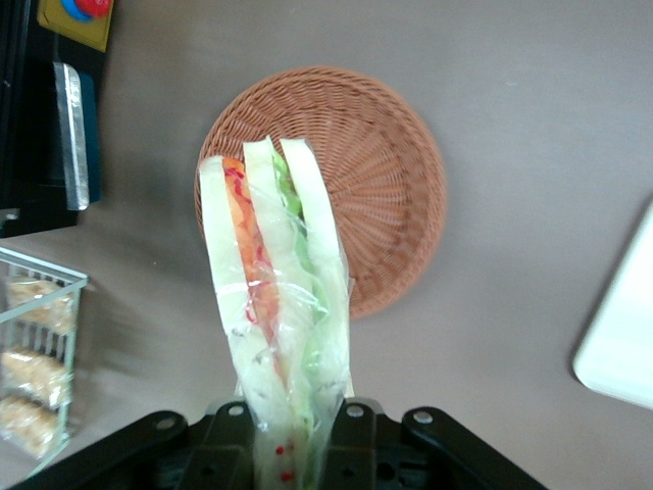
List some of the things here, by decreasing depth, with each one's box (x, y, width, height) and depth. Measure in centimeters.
- white wire basket: [0, 247, 89, 228]; 61.7 cm
- wrapped food packet: [0, 396, 61, 62]; 61.6 cm
- wrapped food packet: [1, 348, 71, 60]; 60.0 cm
- wrapped food packet: [6, 276, 71, 59]; 57.3 cm
- brown wicker basket: [199, 66, 247, 252]; 47.0 cm
- wrapped food packet: [200, 138, 151, 351]; 12.1 cm

